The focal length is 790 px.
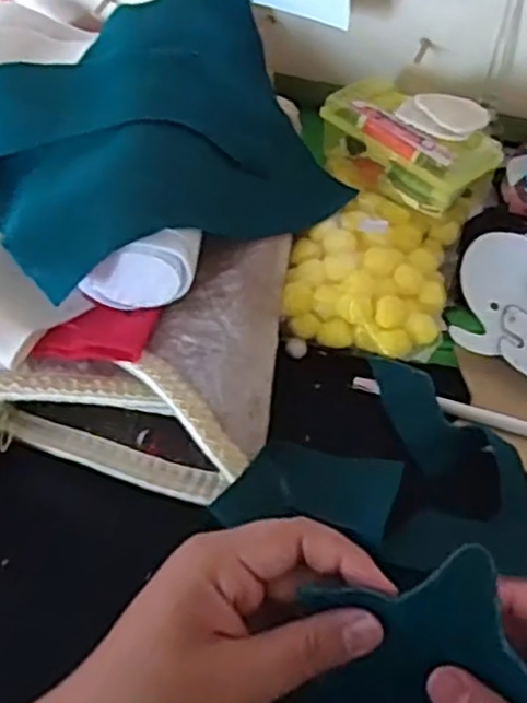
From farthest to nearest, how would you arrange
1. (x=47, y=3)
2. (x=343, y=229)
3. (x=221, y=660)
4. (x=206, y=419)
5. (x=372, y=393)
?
1. (x=47, y=3)
2. (x=343, y=229)
3. (x=372, y=393)
4. (x=206, y=419)
5. (x=221, y=660)

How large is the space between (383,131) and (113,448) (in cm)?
28.6

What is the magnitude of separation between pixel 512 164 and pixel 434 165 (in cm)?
10.3

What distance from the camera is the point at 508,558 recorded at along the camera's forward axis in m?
0.441

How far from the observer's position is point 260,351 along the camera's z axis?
0.495 meters

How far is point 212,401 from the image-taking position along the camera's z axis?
467 millimetres

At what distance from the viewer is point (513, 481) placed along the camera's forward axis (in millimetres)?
453

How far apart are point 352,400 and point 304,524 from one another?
17.2 cm

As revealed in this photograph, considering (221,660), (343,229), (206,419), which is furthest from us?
(343,229)

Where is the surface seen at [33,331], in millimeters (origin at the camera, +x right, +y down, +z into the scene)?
(-137, -13, 480)

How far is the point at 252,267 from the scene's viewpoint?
1.714 feet

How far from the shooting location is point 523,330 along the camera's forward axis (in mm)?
520

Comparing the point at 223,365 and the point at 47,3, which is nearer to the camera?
the point at 223,365

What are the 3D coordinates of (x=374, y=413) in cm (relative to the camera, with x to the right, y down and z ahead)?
(6.9, 3.8, 49.5)

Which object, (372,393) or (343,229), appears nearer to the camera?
(372,393)

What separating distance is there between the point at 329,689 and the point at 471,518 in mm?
145

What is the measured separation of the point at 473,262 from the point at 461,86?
6.59 inches

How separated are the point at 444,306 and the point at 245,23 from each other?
10.85 inches

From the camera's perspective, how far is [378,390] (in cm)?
49.9

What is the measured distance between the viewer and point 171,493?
0.465m

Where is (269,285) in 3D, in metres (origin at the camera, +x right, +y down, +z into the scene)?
(0.004, -0.044, 0.524)

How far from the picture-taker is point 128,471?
0.473 metres

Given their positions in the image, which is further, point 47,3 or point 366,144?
point 47,3
